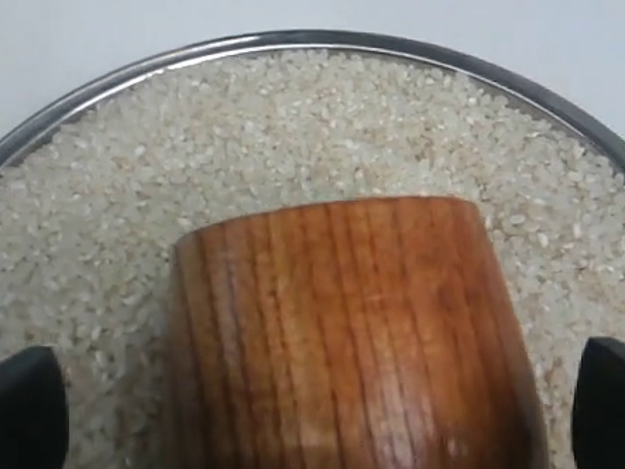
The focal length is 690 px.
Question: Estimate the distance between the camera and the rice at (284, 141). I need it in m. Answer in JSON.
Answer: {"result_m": 0.208}

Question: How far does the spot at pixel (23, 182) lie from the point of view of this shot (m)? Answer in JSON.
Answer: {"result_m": 0.198}

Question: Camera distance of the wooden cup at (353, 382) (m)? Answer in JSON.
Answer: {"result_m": 0.107}

